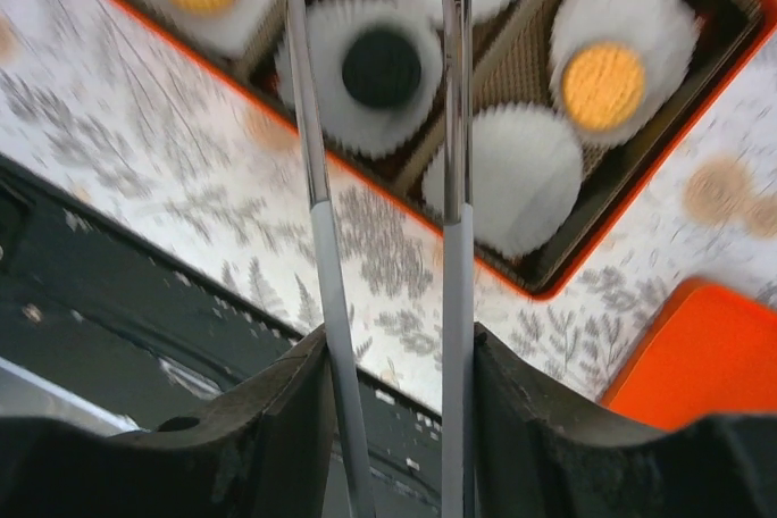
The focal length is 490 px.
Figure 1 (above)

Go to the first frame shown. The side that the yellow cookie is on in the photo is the right.
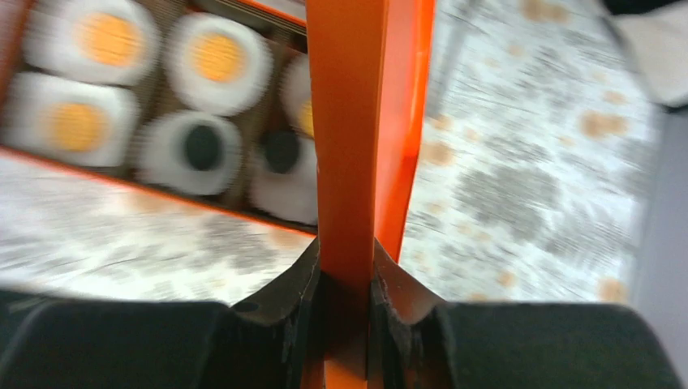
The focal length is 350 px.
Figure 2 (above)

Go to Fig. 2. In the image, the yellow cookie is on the left.
